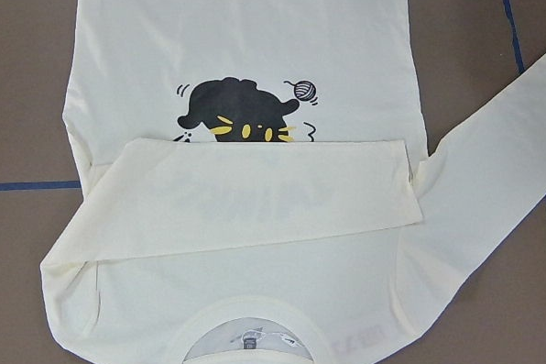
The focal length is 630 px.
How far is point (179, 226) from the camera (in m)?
0.798
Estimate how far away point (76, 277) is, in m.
0.767
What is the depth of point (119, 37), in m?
0.912
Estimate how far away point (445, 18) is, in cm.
95.7
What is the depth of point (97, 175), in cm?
80.8
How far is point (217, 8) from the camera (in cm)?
93.6
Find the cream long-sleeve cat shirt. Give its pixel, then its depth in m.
(273, 208), 0.812 m
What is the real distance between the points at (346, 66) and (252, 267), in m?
0.309
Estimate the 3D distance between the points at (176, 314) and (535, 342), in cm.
43.1
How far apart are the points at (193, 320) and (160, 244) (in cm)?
10.1
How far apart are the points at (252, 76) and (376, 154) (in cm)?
20.3
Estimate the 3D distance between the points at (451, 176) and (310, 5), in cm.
32.3
